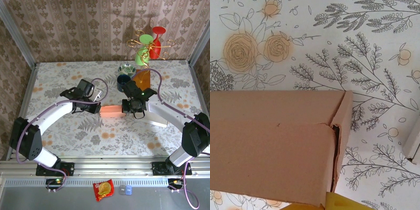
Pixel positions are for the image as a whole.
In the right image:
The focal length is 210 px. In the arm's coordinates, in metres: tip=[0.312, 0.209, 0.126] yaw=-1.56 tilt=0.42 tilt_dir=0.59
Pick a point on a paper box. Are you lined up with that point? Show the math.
Paper box: pixel (245, 141)
Spot straight below the gripper: (349, 151)
Offset right in the picture ≈ -0.035 m
Offset up in the picture ≈ 0.028 m
Picture right, in the arm's axes = (cos(yaw), sin(yaw)) = (cos(-1.56), sin(-1.56)) = (0.011, -1.000)
Picture up, in the arm's axes = (-sin(yaw), cos(yaw)) = (1.000, 0.011)
Move = offset right · picture right + offset up · picture up = -0.035 · (0.011, -1.000) + 0.028 · (1.000, 0.011) = (0.028, 0.035) m
Goal = tip + move = (0.312, 0.209) + (0.028, 0.035) = (0.340, 0.244) m
Length of the move = √(0.028² + 0.035²) = 0.045 m
Lined up (within 0.02 m)? 0.045 ≥ 0.02, so no
